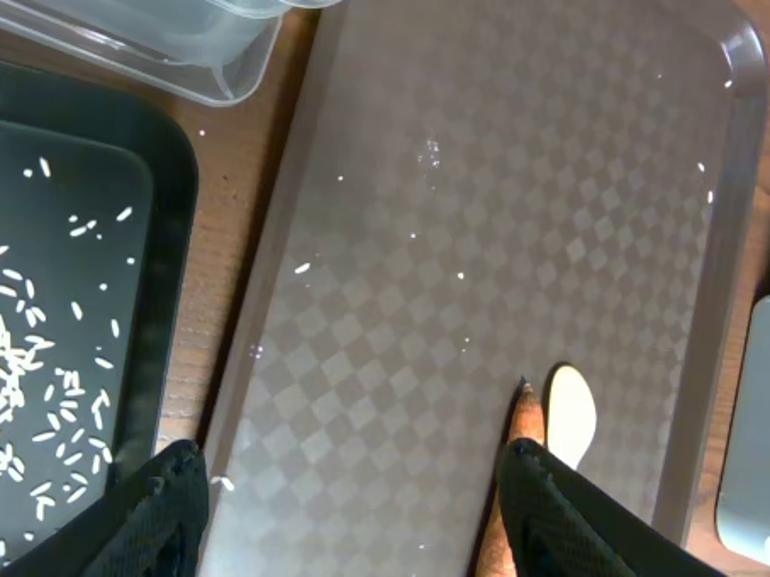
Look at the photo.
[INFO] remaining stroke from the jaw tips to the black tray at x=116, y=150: 13 centimetres
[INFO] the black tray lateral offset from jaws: 9 centimetres to the left
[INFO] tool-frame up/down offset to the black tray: 2 centimetres up
